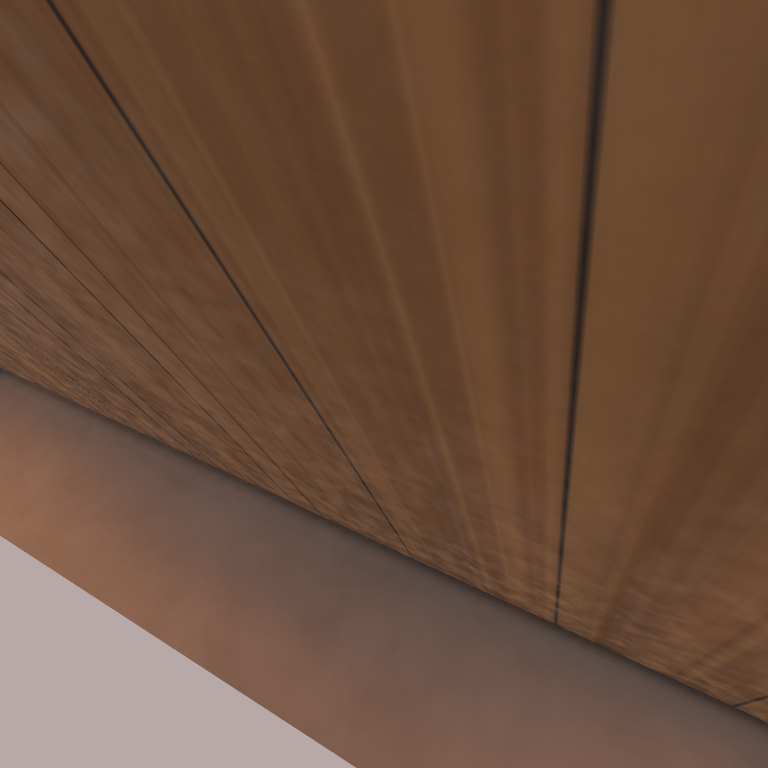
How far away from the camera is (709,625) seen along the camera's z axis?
2.769 ft

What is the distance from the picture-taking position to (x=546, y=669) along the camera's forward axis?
130.9 cm

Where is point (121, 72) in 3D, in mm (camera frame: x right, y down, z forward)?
(-185, -219, 426)

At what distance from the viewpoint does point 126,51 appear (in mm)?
405

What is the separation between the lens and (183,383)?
1.101 meters

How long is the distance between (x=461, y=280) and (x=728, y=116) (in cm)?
21.0

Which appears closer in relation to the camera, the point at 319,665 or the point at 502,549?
the point at 502,549

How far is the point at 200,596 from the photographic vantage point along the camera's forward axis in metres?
1.570

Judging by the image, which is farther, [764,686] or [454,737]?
[454,737]

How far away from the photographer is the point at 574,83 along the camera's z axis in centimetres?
27.7

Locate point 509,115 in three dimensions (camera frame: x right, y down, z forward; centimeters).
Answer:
(6.4, -13.6, 30.7)

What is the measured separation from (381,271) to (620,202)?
207 mm

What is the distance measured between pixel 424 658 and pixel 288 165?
123.7cm

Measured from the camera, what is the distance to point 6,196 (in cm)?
73.3

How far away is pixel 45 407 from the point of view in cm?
204.0

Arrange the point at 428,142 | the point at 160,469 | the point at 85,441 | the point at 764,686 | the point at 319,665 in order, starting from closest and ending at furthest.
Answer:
1. the point at 428,142
2. the point at 764,686
3. the point at 319,665
4. the point at 160,469
5. the point at 85,441

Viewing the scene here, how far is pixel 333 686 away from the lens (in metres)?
1.386

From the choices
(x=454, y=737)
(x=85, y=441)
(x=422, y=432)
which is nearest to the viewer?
(x=422, y=432)

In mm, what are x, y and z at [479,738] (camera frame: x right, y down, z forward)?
(200, 744, 1271)

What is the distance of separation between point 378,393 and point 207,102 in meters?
0.372

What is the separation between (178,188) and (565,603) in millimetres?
992

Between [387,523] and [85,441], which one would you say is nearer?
[387,523]

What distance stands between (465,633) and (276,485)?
577 mm
